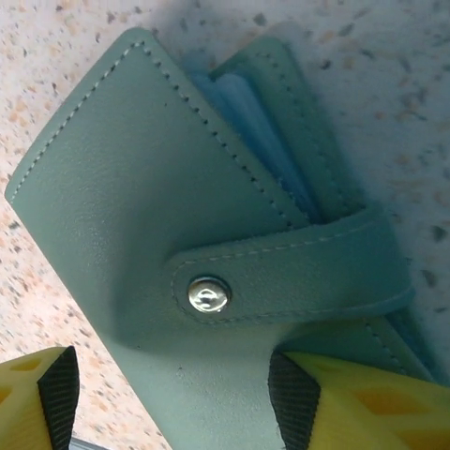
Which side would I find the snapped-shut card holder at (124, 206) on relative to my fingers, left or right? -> Confirmed: left.
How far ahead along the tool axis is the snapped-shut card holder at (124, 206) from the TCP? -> The snapped-shut card holder at (124, 206): 0.012 m.
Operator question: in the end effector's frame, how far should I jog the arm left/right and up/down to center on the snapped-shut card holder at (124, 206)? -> The gripper should go 0.013 m to the left and 0.039 m up.
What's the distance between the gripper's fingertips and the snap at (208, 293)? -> Estimated at 0.023 m.
